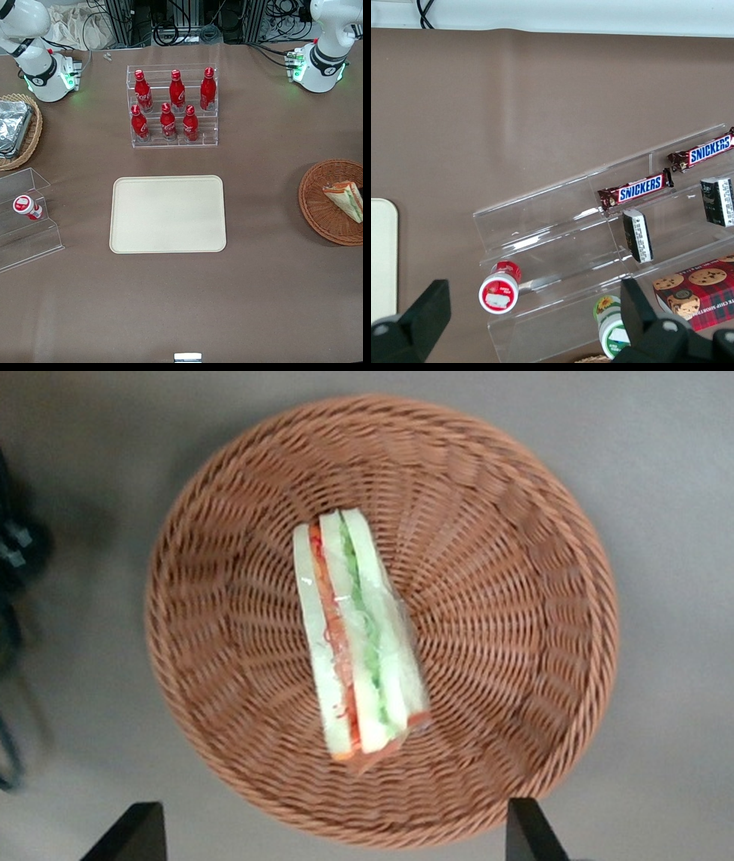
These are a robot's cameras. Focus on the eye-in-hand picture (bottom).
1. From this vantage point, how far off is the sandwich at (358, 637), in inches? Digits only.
12.9
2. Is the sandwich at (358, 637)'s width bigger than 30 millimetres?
yes
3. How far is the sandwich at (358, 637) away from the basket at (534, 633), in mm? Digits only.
130
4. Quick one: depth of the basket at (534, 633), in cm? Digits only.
39.3
